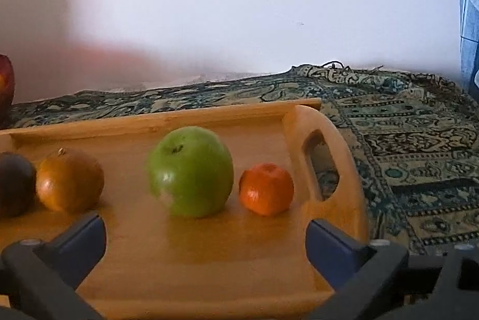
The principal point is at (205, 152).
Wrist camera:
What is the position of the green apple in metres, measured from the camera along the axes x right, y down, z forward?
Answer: [-0.009, 0.028, 0.239]
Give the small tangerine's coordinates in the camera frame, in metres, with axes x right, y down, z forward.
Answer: [0.038, 0.039, 0.242]
